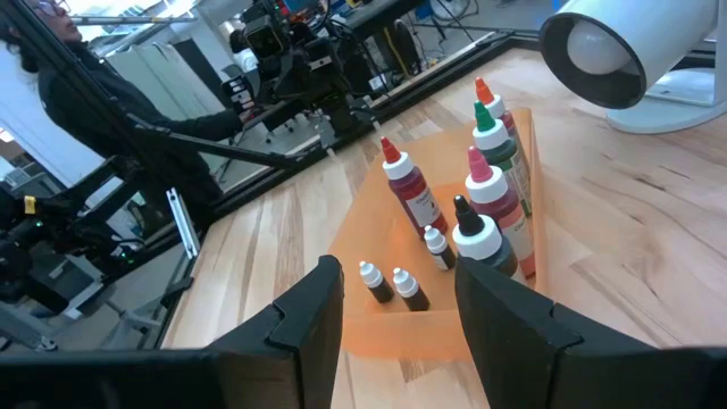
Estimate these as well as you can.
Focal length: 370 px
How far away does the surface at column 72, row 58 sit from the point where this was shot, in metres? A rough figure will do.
0.61

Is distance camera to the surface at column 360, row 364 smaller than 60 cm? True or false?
True

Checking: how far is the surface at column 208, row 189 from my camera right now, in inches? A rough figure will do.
32

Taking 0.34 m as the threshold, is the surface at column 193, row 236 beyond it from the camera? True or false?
True

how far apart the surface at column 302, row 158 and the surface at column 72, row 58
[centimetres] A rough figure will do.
42

